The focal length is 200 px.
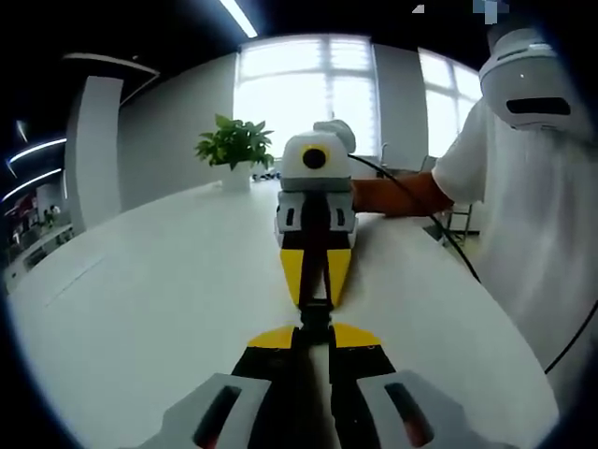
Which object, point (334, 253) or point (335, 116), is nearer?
point (334, 253)

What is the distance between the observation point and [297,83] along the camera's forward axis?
1.898m

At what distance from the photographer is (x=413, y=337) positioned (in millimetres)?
105

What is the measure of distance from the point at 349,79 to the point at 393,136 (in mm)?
903

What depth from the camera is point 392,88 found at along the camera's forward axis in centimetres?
174.8

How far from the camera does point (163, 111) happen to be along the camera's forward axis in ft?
6.374

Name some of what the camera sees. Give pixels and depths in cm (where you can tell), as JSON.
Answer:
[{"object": "white shirt", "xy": [533, 215]}, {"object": "potted green plant", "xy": [235, 150], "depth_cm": 75.8}, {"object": "small black plastic buckle", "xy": [316, 313], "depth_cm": 13.2}, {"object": "white table", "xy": [168, 299], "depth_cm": 13.8}]

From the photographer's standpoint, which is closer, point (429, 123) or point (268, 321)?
point (268, 321)

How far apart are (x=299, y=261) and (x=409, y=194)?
0.782 ft

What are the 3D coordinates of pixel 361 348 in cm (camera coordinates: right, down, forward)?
(2.4, 5.2, 7.6)

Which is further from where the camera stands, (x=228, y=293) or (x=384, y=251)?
(x=384, y=251)

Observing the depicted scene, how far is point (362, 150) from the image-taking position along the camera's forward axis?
2.122 metres

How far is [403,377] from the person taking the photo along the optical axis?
0.050 meters

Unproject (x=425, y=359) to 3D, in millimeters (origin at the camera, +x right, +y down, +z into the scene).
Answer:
(71, 76, 85)

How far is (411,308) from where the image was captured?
0.131 metres

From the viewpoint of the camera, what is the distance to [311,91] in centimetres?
192.5

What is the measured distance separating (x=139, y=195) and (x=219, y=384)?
369.3 cm

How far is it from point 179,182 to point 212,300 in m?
2.868
